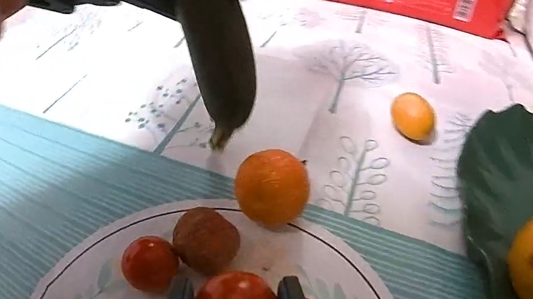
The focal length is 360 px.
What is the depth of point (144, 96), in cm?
27.9
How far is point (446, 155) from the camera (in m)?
0.226
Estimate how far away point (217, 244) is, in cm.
16.1
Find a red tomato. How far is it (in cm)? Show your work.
Location: (150, 261)
Opposite edges: (149, 236), (149, 292)
Span in pixels = 292 - 236 = 56 px
True span ~ 2.6 cm
Depth = focal length * true span / span in pixels = 360 * 2.6 / 56 = 16.7 cm
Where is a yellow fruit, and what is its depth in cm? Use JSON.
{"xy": [414, 118], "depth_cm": 22.0}
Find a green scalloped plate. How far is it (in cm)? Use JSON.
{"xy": [512, 153], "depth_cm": 21.0}
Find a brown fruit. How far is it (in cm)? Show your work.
Location: (205, 240)
Opposite edges: (179, 220), (231, 261)
Span in pixels = sqrt((231 - 179)**2 + (261 - 220)**2) = 66 px
True span ~ 3.1 cm
Depth = focal length * true span / span in pixels = 360 * 3.1 / 66 = 16.9 cm
